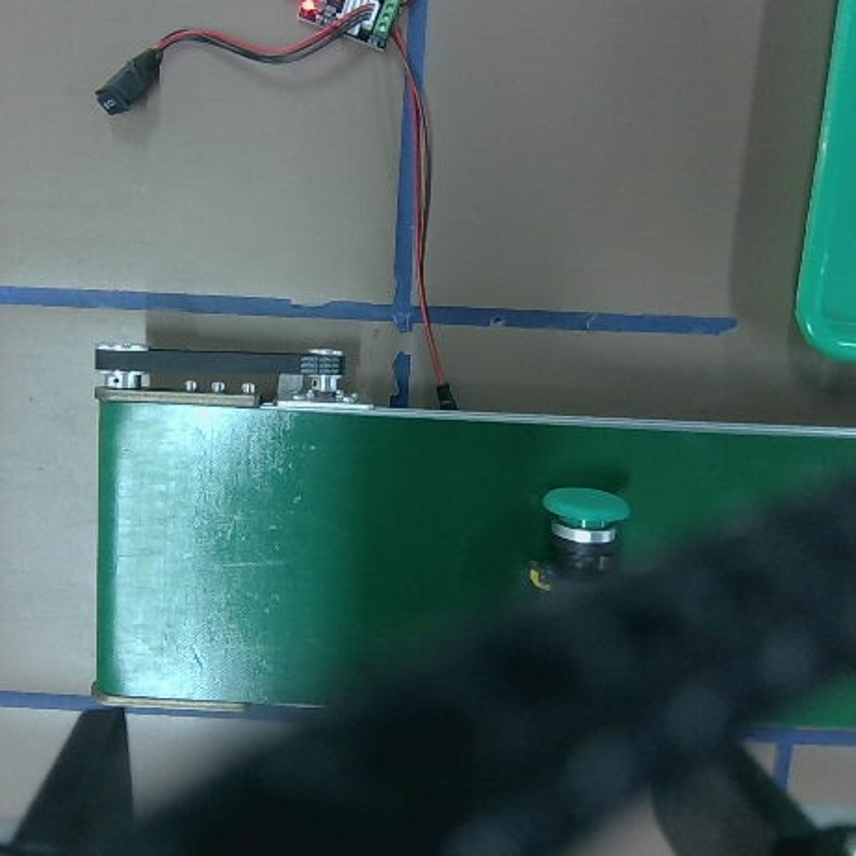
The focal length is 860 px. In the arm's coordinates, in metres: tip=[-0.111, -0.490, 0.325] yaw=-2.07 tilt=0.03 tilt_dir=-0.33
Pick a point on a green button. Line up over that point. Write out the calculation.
Green button: at (585, 507)
Spot straight below the gripper: (350, 489)
Gap right in the image ≈ 0.109 m
Gap up in the image ≈ -0.009 m
Image right, in the arm's axes = (cos(yaw), sin(yaw)) = (cos(-2.07), sin(-2.07)) = (-0.479, -0.878)
Image up, in the arm's axes = (-sin(yaw), cos(yaw)) = (0.878, -0.479)
Move = gap right · image right + gap up · image up = 0.109 · (-0.479, -0.878) + (-0.009) · (0.878, -0.479) = (-0.060, -0.091) m
Target = tip + move = (-0.111, -0.490) + (-0.060, -0.091) = (-0.171, -0.581) m
Distance to move = √((-0.060)² + (-0.091)²) = 0.109 m
Lined up before moving (within 0.02 m)? 0.109 ≥ 0.02, so no
